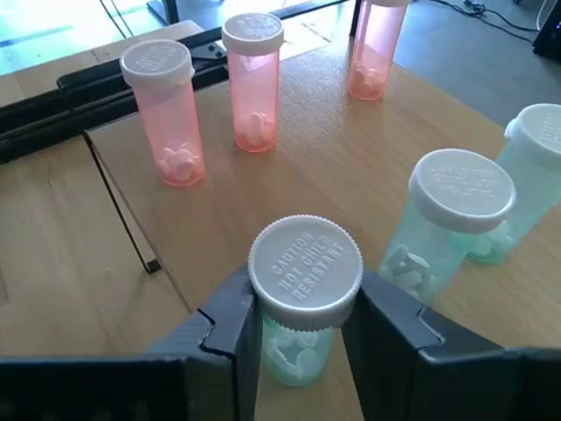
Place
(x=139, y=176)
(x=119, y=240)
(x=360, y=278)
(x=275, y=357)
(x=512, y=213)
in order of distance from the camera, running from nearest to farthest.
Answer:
(x=360, y=278) < (x=275, y=357) < (x=512, y=213) < (x=139, y=176) < (x=119, y=240)

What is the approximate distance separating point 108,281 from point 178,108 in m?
0.212

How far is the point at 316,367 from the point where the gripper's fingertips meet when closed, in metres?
0.033

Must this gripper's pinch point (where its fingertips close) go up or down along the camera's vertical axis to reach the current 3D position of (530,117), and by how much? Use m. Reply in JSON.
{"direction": "up", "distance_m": 0.048}

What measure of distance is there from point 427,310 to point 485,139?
0.556 feet

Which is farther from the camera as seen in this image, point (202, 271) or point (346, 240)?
point (202, 271)

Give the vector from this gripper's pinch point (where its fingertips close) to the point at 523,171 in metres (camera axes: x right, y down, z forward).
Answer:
(0.072, -0.031, 0.015)

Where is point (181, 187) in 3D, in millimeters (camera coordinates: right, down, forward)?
(-48, -11, 181)

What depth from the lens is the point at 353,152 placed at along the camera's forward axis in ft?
0.663

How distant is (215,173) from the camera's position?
0.189 m

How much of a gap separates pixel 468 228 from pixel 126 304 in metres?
0.270

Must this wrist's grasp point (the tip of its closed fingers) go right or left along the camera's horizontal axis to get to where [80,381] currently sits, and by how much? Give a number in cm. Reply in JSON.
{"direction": "left", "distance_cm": 2.5}

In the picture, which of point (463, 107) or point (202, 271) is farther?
point (463, 107)

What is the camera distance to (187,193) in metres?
0.179

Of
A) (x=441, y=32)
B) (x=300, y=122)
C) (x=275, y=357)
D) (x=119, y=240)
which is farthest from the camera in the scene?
(x=441, y=32)

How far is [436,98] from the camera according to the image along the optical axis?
0.770 feet

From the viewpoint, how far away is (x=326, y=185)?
18.7 centimetres

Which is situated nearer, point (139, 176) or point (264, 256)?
point (264, 256)

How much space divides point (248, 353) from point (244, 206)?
0.360 feet

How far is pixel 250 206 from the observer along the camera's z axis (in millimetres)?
177

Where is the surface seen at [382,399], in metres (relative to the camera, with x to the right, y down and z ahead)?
(0.020, 0.037, 0.075)

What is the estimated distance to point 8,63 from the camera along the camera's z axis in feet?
6.869

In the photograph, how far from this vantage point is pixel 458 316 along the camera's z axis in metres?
0.147

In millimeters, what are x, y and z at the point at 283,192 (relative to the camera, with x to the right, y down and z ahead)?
(1, -9, 183)

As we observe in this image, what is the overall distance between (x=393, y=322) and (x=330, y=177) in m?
0.126

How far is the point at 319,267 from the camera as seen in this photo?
0.290ft

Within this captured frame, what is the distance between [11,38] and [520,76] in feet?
9.858
